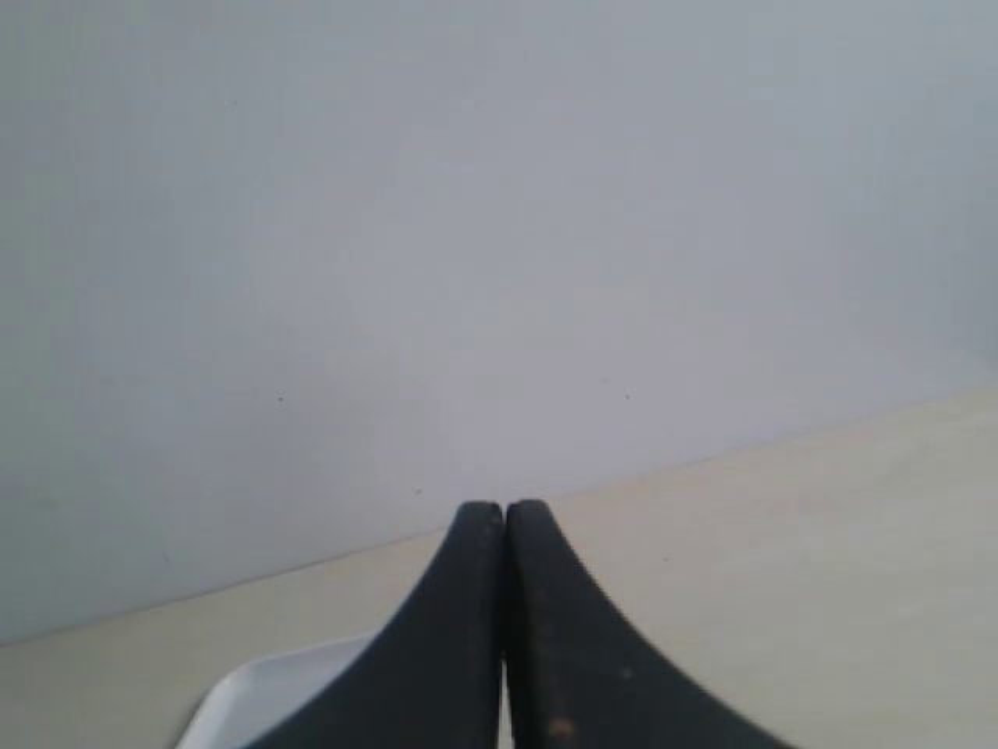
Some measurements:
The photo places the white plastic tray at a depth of 21.6 inches.
